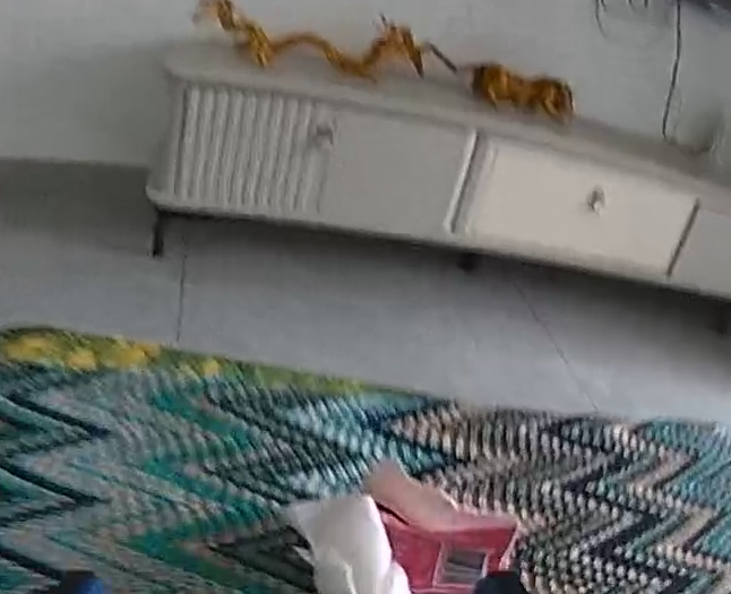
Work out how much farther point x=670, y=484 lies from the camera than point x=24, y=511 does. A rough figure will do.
approximately 0.1 meters
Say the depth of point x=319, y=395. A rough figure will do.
approximately 0.3 meters
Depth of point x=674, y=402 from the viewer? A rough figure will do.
approximately 1.4 meters
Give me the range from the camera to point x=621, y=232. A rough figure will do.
approximately 1.6 meters
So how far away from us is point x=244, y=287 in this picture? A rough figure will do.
approximately 1.4 meters
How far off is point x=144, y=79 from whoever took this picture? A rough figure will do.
approximately 1.4 meters
